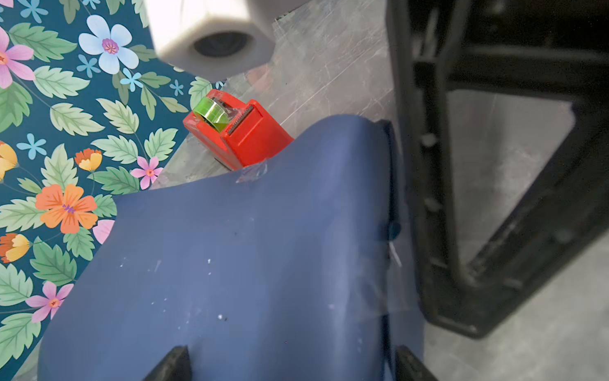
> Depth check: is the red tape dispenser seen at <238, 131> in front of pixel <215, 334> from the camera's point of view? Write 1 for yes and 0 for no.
0
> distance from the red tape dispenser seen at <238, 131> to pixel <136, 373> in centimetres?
18.1 centimetres
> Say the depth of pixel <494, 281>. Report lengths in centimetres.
6.7 centimetres
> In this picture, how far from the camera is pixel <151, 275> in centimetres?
14.5 centimetres
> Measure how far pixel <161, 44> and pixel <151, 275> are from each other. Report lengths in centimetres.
11.3 centimetres
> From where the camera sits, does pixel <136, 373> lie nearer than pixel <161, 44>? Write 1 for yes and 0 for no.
0
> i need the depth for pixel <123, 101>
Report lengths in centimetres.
49.9 centimetres
